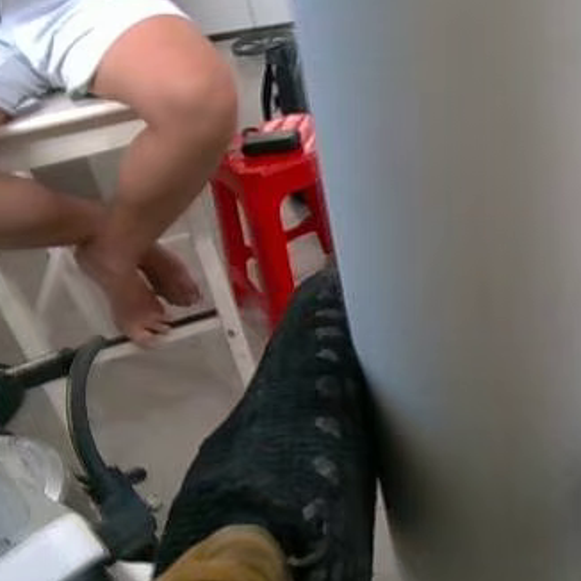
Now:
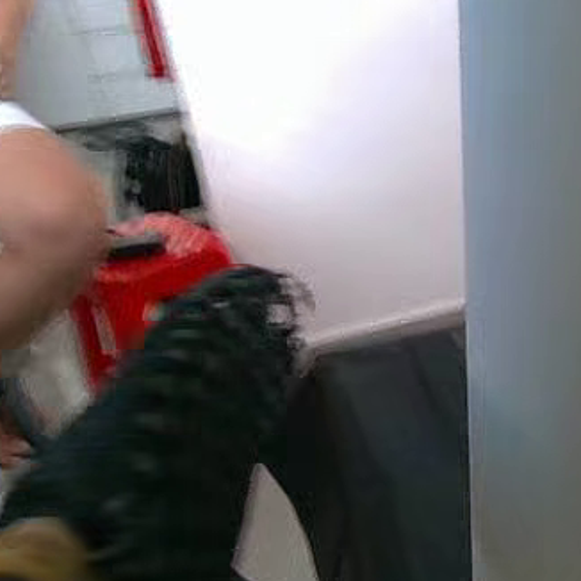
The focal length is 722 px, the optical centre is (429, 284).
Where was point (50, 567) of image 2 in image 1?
on the gripper
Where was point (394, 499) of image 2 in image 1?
hidden
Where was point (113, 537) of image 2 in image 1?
on the gripper
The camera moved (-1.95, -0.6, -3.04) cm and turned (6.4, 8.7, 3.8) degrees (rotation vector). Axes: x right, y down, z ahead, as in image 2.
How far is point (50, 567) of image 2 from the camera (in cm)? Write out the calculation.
In image 1: it moves with the camera, so can't triangulate
Depth ≈ 6.5 cm
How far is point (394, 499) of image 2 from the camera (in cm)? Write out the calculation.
In image 1: hidden, so can't triangulate
Depth ≈ 40.1 cm
